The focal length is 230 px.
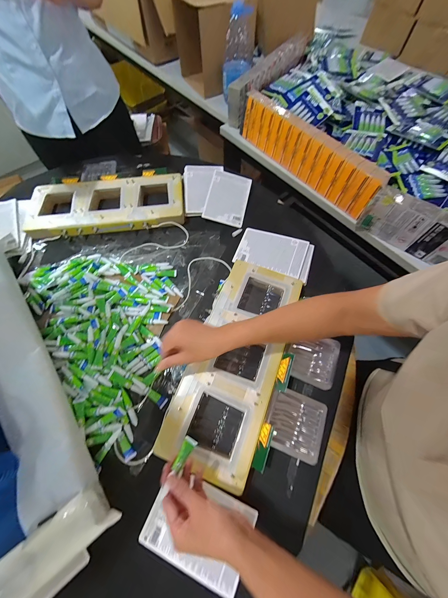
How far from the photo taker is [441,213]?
514mm

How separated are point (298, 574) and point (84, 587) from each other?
0.333 meters

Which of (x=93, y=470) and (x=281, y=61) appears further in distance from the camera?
(x=281, y=61)

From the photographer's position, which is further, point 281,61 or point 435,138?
point 281,61

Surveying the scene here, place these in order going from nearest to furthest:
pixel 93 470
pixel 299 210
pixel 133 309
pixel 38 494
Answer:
pixel 38 494
pixel 93 470
pixel 133 309
pixel 299 210

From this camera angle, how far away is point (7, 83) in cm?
60.4

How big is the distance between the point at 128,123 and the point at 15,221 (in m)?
0.510

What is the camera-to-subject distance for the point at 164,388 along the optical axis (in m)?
0.475

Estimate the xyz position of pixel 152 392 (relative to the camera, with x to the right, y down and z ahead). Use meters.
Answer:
(-0.145, 0.190, 0.461)

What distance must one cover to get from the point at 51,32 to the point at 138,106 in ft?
5.766

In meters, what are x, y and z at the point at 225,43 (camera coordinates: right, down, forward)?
(0.005, -0.869, 0.775)

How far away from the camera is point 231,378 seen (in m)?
0.446

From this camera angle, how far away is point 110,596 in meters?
0.356

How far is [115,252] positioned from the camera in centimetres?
62.2

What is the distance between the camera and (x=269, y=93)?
2.585ft

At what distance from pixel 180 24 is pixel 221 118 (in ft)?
1.112

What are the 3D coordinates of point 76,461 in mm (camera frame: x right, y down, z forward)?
(-235, 259, 362)

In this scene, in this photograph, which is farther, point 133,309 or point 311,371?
point 133,309

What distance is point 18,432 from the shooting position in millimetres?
364

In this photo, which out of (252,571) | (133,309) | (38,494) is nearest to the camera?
(252,571)

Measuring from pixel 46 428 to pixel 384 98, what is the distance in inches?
50.17

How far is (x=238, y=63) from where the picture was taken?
797mm

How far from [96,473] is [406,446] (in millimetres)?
453
